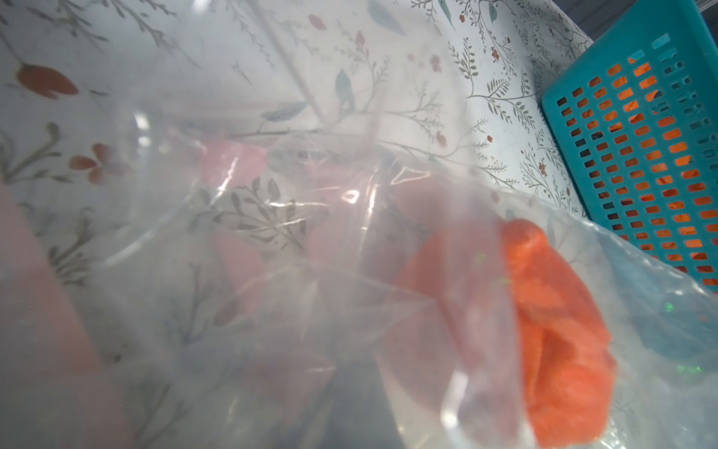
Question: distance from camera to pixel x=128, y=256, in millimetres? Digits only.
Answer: 74

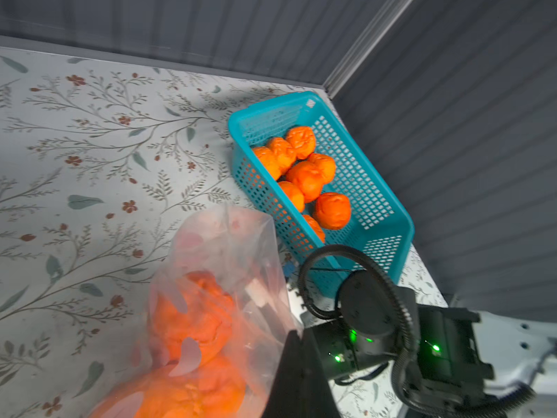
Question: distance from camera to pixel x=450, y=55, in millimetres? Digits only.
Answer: 537

